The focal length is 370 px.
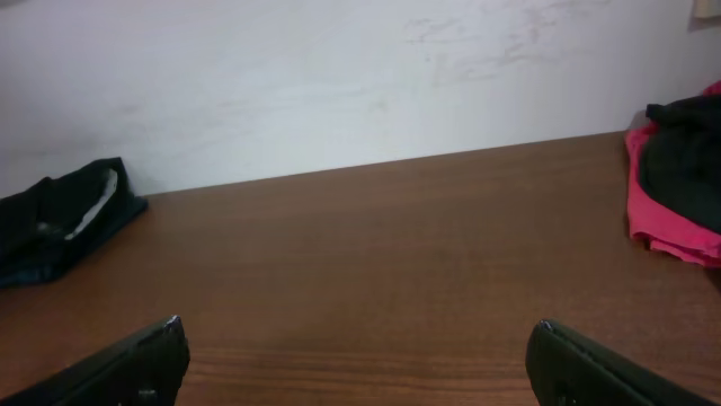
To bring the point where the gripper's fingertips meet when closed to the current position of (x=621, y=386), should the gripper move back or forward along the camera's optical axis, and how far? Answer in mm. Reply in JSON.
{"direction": "back", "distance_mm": 32}

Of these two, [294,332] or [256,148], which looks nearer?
[294,332]

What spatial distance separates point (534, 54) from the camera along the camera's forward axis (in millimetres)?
519

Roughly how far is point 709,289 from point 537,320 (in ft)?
0.44

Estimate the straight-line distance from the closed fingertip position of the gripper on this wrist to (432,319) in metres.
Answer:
0.24

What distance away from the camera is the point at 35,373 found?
365mm

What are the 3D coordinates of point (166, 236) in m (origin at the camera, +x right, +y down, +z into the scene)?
(-0.301, 0.055, 0.573)

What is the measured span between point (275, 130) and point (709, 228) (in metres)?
0.57

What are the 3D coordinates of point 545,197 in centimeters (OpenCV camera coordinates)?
(22.9, -0.4, 44.1)

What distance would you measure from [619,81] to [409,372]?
51.3cm

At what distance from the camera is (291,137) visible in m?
0.64

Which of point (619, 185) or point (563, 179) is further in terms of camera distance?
point (563, 179)

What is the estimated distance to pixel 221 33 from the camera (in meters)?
0.57

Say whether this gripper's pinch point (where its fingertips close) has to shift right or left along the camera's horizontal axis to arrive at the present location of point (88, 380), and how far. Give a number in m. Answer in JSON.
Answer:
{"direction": "left", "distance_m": 0.045}

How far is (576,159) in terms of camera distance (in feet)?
1.67

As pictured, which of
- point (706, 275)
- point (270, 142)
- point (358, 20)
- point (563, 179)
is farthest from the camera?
point (270, 142)

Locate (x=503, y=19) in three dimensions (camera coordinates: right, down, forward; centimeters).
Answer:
(20.2, -25.2, 50.4)

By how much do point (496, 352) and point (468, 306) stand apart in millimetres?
50

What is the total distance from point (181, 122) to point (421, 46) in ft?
1.44

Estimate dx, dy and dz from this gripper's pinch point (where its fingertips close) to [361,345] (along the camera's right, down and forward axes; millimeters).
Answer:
(3, 87, 214)

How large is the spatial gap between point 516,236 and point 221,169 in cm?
53.5

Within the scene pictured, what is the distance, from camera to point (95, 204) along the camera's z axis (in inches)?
24.47

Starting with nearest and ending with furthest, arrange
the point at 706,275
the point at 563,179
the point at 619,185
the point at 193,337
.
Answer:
the point at 706,275
the point at 193,337
the point at 619,185
the point at 563,179

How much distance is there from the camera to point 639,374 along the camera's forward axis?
6.3 centimetres

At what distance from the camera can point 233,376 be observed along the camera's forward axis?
0.31m

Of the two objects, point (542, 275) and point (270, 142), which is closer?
point (542, 275)

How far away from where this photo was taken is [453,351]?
28.5 centimetres
